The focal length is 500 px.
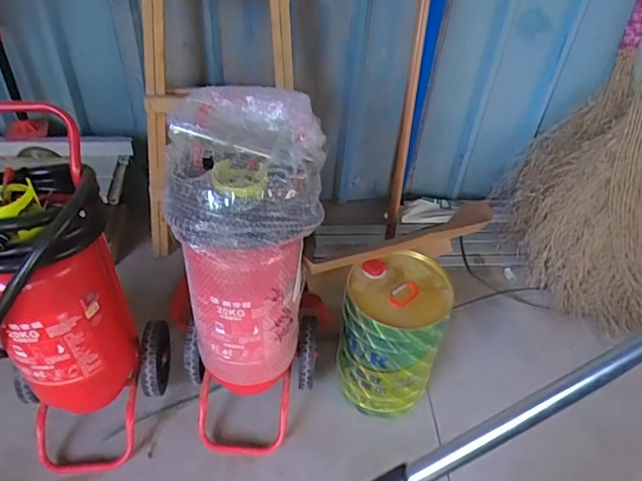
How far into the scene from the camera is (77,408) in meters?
1.279

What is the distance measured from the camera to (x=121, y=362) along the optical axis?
4.261 ft

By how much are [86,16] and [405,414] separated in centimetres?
156.8

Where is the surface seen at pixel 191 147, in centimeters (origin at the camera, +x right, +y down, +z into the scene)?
(-27.4, -19.7, 105.7)

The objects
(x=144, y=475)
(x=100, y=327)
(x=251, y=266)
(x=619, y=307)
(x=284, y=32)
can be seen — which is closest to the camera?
(x=251, y=266)

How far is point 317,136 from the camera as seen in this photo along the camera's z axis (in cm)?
102.2

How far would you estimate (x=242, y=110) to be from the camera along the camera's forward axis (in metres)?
1.040

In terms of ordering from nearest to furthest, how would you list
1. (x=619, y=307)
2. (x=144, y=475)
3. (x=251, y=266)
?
(x=251, y=266) → (x=144, y=475) → (x=619, y=307)

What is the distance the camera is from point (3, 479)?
1320mm

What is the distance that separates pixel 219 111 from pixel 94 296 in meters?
0.483

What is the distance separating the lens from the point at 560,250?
1.718 metres

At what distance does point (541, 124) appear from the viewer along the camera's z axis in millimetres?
1705

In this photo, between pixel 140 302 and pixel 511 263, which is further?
pixel 511 263

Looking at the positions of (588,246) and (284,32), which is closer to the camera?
(284,32)

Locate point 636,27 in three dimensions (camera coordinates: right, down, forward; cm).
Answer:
(86.9, -58.6, 137.5)

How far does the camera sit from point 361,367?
51.40 inches

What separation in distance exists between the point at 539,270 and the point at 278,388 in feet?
3.227

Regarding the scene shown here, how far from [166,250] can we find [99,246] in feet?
2.402

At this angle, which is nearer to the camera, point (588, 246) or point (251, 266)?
point (251, 266)

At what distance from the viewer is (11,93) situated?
172.7cm

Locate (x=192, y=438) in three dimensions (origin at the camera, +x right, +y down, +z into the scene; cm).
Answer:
(-35.4, 54.8, 137.9)

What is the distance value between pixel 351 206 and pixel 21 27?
1.280 metres

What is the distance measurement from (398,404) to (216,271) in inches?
26.62
